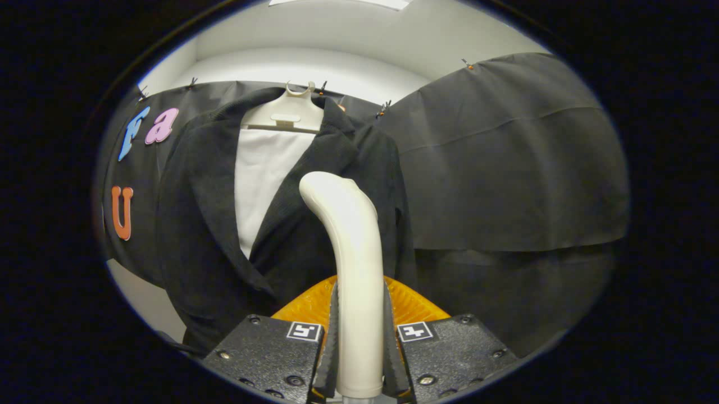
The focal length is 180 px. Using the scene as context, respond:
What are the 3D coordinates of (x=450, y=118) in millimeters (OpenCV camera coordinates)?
(287, -335, 484)

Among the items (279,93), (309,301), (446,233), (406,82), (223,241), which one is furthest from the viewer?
(406,82)

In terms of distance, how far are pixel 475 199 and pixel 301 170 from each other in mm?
431

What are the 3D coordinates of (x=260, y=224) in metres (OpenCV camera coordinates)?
(-0.118, 0.024, 0.181)

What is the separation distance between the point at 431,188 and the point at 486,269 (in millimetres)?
336

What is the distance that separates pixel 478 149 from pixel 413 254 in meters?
0.39

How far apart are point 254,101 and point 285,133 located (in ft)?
0.35

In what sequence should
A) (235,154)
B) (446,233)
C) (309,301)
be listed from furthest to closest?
1. (446,233)
2. (235,154)
3. (309,301)

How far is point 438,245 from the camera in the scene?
19.83 inches

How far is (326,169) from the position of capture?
0.687 ft

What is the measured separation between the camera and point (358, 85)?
35.43 inches

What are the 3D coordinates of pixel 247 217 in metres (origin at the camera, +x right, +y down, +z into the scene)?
(-0.135, 0.016, 0.178)

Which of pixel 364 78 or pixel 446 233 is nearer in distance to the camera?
pixel 446 233

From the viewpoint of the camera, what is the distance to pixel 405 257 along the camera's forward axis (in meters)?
0.26

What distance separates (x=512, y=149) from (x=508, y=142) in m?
0.03

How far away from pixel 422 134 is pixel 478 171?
0.932ft

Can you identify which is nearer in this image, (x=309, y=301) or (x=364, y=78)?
(x=309, y=301)

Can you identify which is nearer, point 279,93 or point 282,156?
point 282,156

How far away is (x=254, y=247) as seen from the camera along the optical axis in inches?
6.58

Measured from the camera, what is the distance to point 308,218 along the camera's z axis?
0.20 m

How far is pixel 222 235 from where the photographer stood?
140 millimetres

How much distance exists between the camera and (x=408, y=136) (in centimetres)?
66.1

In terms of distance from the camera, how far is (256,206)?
18.6cm
